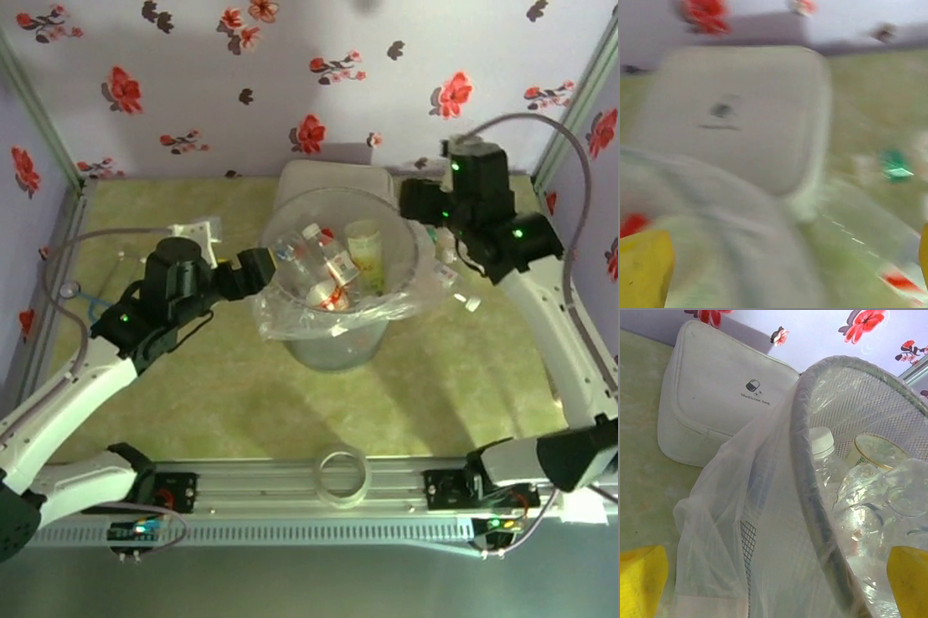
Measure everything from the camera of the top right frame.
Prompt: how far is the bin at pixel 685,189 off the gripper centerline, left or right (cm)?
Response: left 6cm

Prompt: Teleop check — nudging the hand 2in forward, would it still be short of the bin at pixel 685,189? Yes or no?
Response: yes

